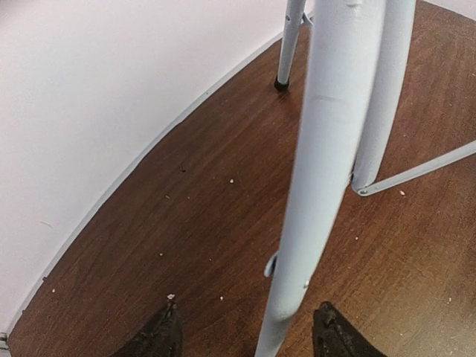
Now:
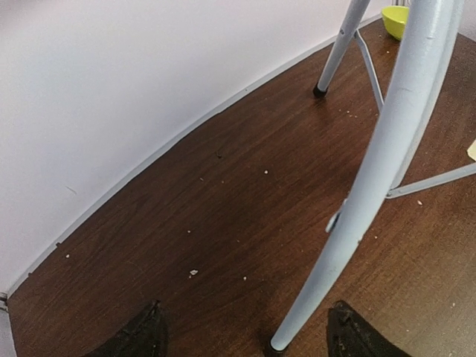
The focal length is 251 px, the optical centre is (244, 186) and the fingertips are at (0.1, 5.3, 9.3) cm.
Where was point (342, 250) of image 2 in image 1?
[286, 299]
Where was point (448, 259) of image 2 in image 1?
[439, 252]
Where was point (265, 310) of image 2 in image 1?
[246, 329]
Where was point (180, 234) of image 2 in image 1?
[153, 258]
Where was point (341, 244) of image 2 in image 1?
[284, 293]
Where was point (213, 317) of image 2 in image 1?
[196, 341]
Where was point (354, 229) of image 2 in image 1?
[295, 277]
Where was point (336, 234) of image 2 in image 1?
[274, 281]
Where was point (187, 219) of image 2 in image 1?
[157, 241]
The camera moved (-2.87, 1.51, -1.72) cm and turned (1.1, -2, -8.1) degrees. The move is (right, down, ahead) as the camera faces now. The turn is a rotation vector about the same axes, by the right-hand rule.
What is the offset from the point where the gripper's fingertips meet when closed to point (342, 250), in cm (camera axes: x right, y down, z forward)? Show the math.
Match in image 1: (286, 299)
Lens distortion: too large to triangulate
Estimated depth ~ 9.4 cm
Right of the camera ~ 4.0 cm
Down from the camera ~ 2.6 cm
Offset = (right, down, depth) - fingertips = (4.0, 2.6, 9.4) - (0.1, 5.3, 9.3) = (3.9, -2.7, 0.1) cm
Between the fingers? no
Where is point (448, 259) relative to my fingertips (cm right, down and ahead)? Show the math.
Match in image 1: (439, 252)
Lens distortion: too large to triangulate
Estimated depth ~ 18.5 cm
Right of the camera ~ 20.2 cm
Down from the camera ~ 7.3 cm
Offset = (right, down, depth) - fingertips = (20.2, 7.3, 18.5) - (0.1, 5.3, 9.3) = (20.1, 2.0, 9.2) cm
Between the fingers? no
